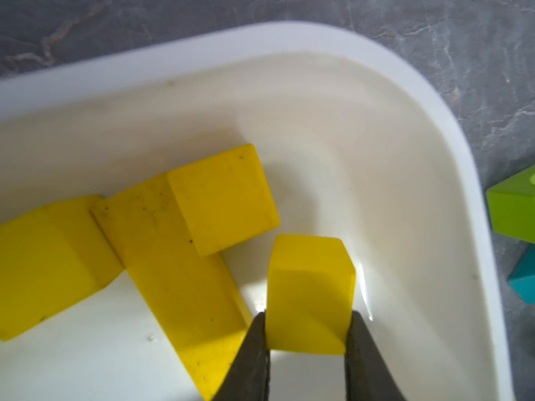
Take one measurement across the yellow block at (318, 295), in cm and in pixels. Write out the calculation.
Real size ≈ 2.8 cm
Edges: (267, 291), (353, 298)
Apparent size = √((353 - 267)² + (298 - 291)²) = 86 px
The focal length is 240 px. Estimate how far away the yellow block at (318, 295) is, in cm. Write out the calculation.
Depth = focal length × real size / apparent size = 240 × 2.8 / 86 = 7.8 cm
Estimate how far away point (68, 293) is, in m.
0.07
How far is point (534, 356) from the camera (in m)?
0.18
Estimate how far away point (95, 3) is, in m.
0.09
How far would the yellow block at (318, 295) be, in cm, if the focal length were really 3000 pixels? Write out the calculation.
Depth = focal length × real size / apparent size = 3000 × 2.8 / 86 = 97.7 cm
